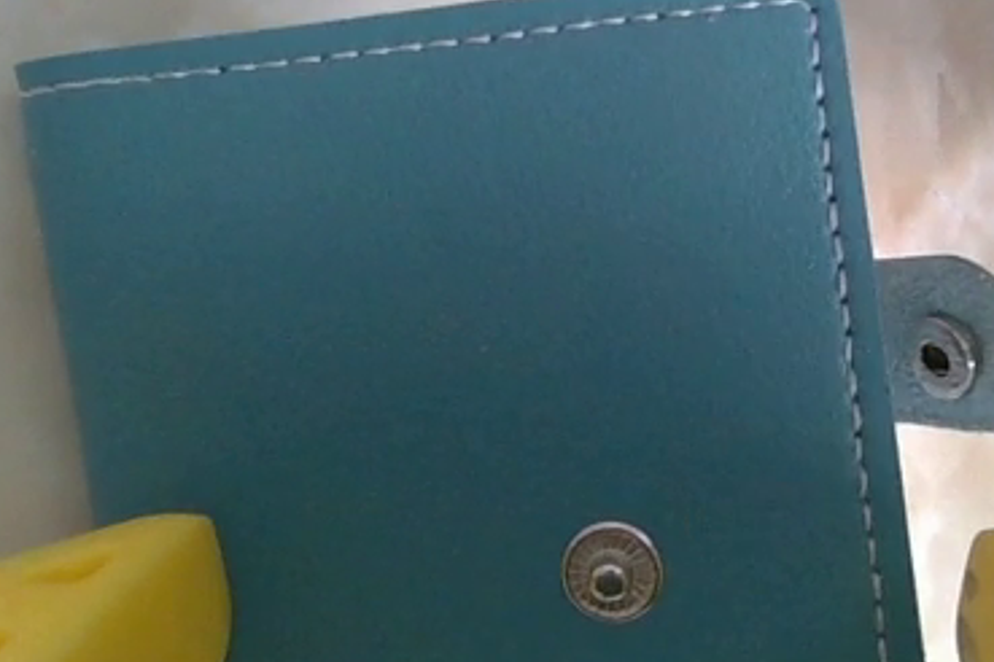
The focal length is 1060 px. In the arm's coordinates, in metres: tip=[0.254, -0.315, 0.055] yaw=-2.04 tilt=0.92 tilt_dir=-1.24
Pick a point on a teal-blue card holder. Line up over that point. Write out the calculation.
Teal-blue card holder: pixel (432, 294)
Spot straight below the gripper: (594, 575)
Gap right in the picture ≈ -0.014 m
Gap up in the picture ≈ 0.025 m
Picture right, in the arm's axes = (cos(yaw), sin(yaw)) = (cos(-2.04), sin(-2.04)) = (-0.452, -0.892)
Picture up, in the arm's axes = (-sin(yaw), cos(yaw)) = (0.892, -0.452)
Move = gap right × picture right + gap up × picture up = -0.014 × (-0.452, -0.892) + 0.025 × (0.892, -0.452) = (0.029, 0.001) m
Target = tip + move = (0.254, -0.315) + (0.029, 0.001) = (0.283, -0.314) m
Length of the move = √(0.029² + 0.001²) = 0.029 m
Lined up before moving (within 0.02 m)? 0.029 ≥ 0.02, so no
